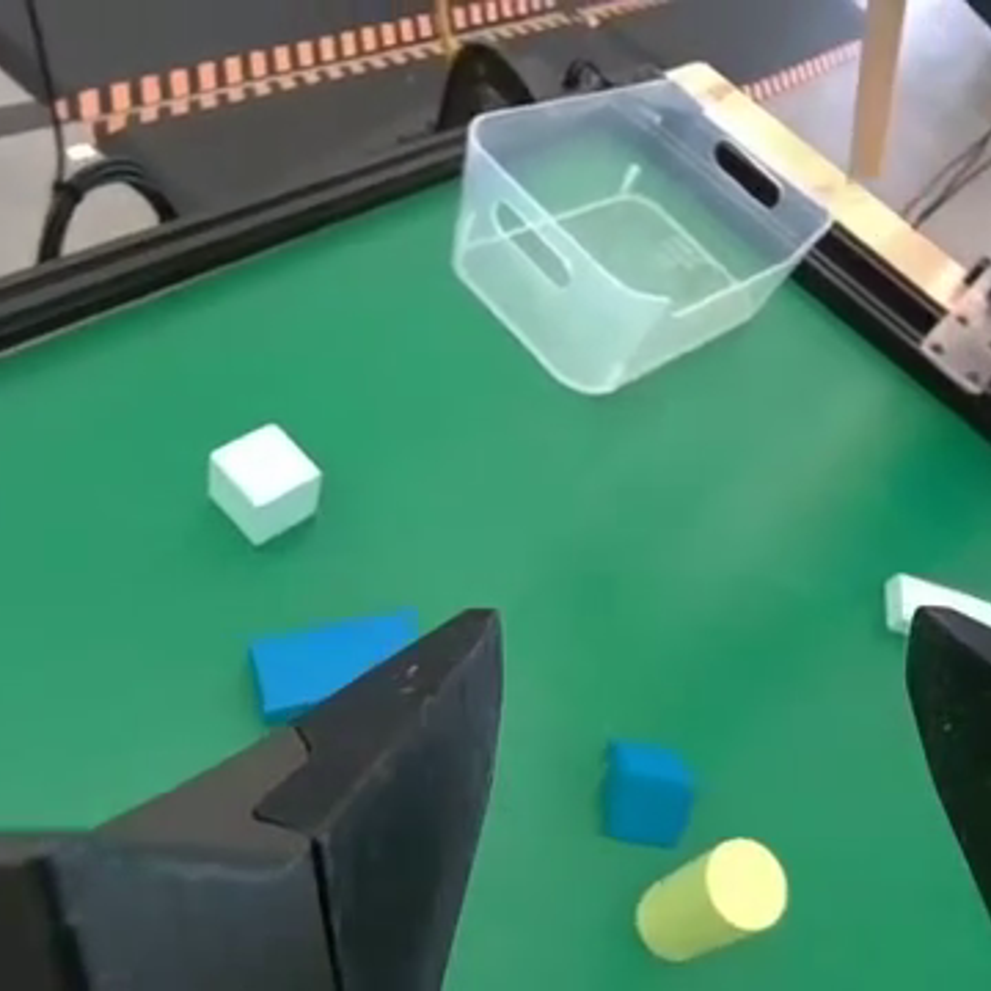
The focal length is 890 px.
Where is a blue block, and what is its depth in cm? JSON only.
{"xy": [651, 788], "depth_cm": 34.5}
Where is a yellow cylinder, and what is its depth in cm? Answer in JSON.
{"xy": [711, 901], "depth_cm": 28.5}
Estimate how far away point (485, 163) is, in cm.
43.0
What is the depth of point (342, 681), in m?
0.326
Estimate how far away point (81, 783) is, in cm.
28.6
